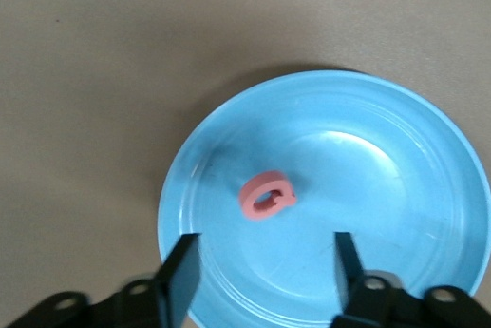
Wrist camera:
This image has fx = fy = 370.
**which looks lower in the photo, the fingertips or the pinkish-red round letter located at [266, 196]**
the fingertips

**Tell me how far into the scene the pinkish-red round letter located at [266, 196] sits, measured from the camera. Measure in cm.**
23.0 cm

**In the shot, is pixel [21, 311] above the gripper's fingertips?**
no

